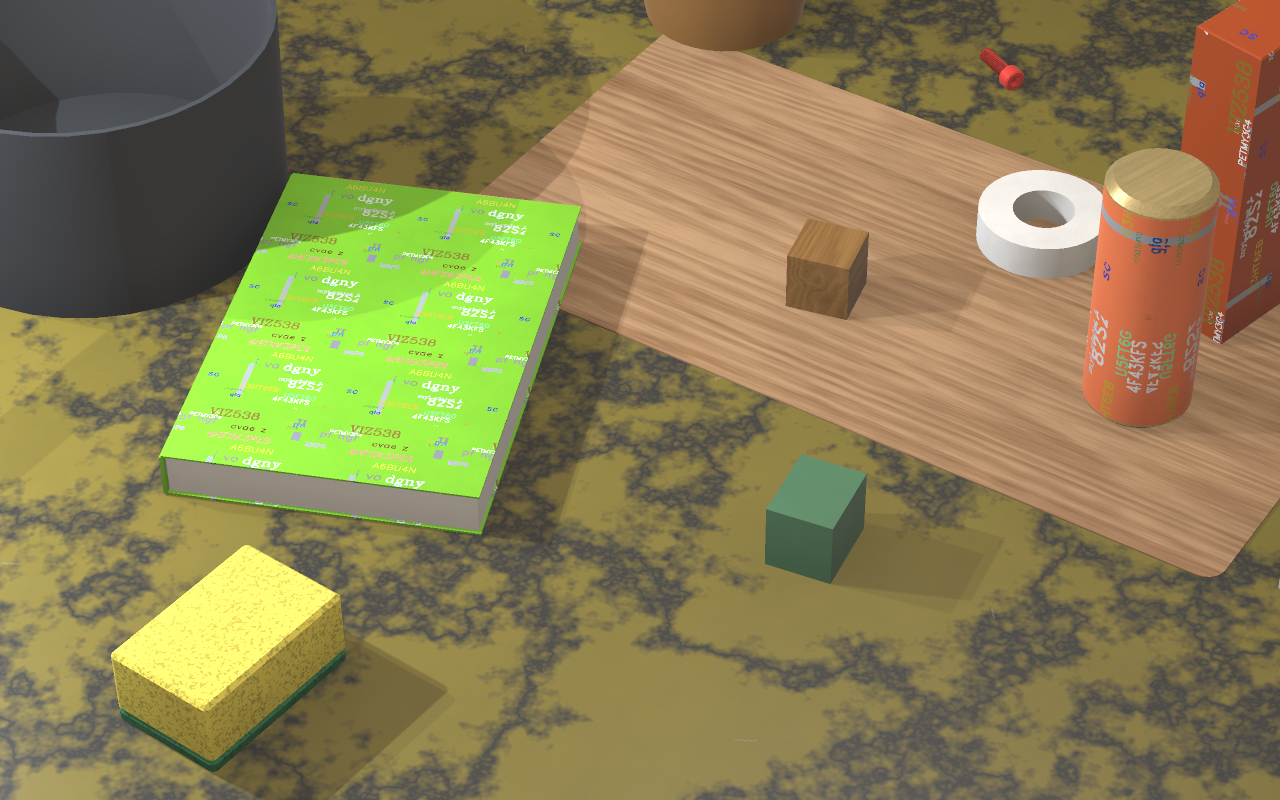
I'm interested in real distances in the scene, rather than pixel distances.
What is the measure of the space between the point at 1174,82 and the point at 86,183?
60.4cm

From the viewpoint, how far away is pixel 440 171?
5.653 ft

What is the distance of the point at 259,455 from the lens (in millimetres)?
1514

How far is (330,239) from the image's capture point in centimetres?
163.8

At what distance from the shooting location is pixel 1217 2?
1.840 metres

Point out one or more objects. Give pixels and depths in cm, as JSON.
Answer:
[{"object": "book", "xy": [376, 355], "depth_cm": 156.8}, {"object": "can", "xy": [1149, 286], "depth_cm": 149.9}]

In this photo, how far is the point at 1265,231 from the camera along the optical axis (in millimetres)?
1581

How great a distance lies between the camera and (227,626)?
1.405 m

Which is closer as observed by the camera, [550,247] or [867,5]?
[550,247]

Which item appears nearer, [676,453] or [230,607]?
[230,607]

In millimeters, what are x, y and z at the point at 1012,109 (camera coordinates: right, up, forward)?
(203, 158, 1763)

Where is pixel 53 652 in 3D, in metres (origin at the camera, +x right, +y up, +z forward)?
(-0.263, -0.113, 1.451)

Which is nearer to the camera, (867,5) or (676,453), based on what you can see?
(676,453)

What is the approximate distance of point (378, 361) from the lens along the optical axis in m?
1.565

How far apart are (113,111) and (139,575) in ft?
1.198

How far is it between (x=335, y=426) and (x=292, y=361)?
0.177 ft

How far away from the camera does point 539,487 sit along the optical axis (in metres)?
1.532

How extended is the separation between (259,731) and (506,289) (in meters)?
0.298
